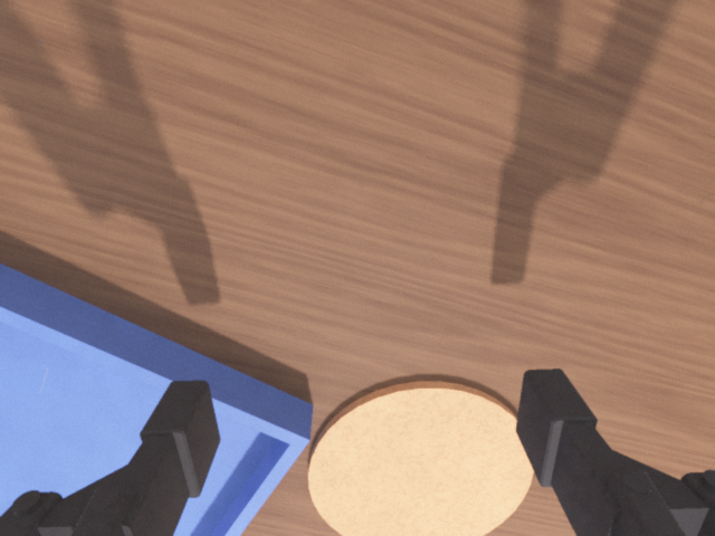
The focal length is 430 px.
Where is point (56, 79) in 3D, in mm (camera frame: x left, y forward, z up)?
(81, 115, 50)

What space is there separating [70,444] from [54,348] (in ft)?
0.140

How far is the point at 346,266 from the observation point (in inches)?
5.45

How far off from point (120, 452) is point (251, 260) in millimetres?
95

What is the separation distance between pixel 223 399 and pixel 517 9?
0.465ft

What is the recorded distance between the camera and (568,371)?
15.8cm

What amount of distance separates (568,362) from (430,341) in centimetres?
5.2

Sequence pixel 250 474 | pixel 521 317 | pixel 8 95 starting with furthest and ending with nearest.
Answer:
pixel 250 474 → pixel 521 317 → pixel 8 95

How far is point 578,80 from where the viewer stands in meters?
0.119

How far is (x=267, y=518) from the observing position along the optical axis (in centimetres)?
18.3

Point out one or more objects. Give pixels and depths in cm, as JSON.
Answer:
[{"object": "coaster", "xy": [419, 463], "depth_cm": 16.8}]

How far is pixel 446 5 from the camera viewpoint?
0.363ft

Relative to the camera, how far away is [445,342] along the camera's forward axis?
0.151 m

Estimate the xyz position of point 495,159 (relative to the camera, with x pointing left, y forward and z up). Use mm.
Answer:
(-41, 127, 32)

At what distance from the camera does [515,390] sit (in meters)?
0.160

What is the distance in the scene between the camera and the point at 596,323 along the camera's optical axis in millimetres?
150

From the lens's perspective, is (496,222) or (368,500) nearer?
(496,222)

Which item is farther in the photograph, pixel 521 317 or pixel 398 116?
pixel 521 317
